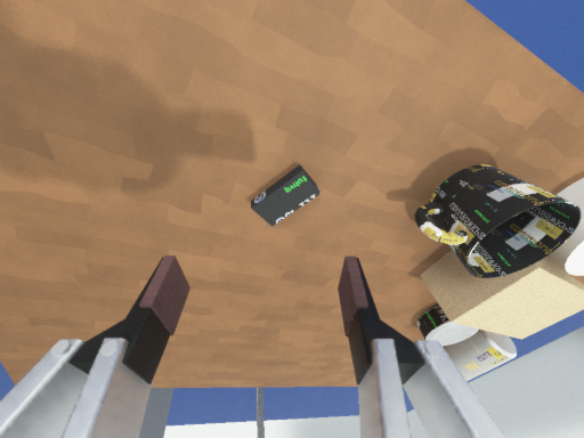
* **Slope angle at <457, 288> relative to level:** 90°
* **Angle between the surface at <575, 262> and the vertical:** 90°
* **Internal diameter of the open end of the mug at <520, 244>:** 8.2 cm
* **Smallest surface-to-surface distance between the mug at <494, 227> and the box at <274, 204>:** 8.6 cm
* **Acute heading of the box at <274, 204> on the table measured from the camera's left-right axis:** 37°
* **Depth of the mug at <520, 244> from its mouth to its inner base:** 6.5 cm
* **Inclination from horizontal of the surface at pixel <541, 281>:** 0°
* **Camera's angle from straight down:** 40°
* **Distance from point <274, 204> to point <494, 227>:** 16.4 cm
